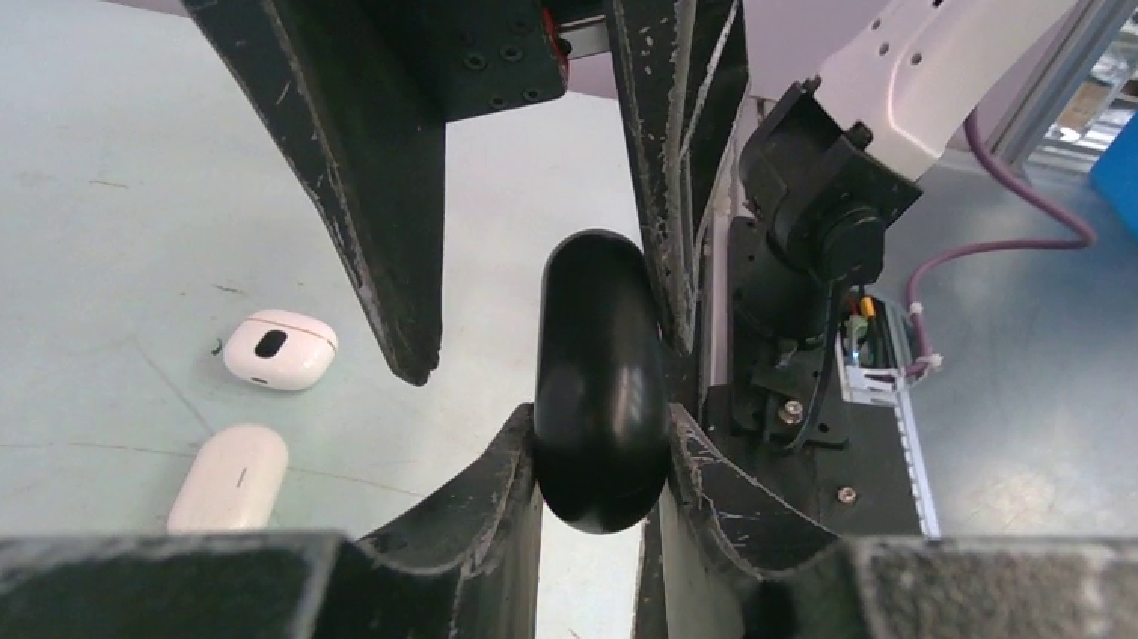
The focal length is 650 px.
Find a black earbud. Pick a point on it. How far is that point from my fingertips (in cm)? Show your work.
Where the fingertips would meet: pixel (608, 416), depth ≈ 14.9 cm
Black earbud: pixel (599, 446), depth ≈ 10.7 cm
Forward = object depth - fingertip depth = 10.7 - 14.9 = -4.2 cm
Right of the fingertips ≈ -0.1 cm
Down from the fingertips ≈ 0.0 cm
Total distance = √(forward² + right² + down²) = √((-4.2)² + (-0.1)² + 0.0²) = 4.2 cm
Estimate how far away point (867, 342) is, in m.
0.437
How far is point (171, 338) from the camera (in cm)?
36.4
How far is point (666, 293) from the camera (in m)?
0.129
